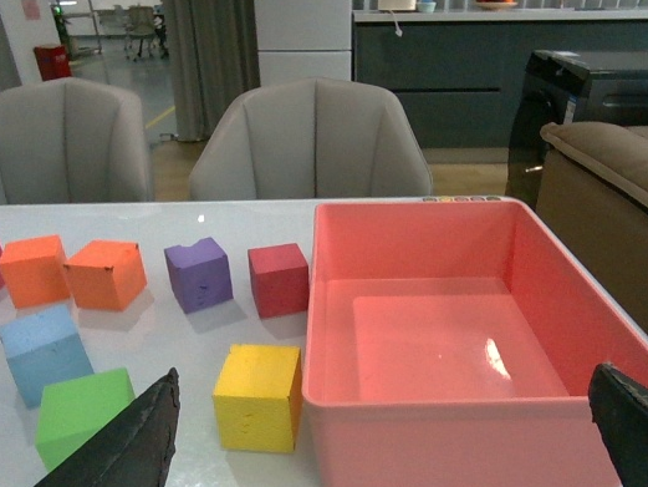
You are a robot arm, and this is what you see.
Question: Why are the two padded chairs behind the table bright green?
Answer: They aren't green; they're grey.

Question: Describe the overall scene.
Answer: Several colourful blocks and an open plastic container sit on a pale table, with dark gripper fingers at the lower edges of the view. Behind the table are padded chairs, a dark cabinet with a counter, and a curtain beside an opening to another area.

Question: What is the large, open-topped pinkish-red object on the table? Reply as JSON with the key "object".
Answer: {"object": "plastic bin"}

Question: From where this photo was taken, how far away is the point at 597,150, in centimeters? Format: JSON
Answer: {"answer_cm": 142.5}

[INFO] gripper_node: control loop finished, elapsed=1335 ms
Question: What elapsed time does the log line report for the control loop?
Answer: The log line reports an elapsed time of 1335 ms.

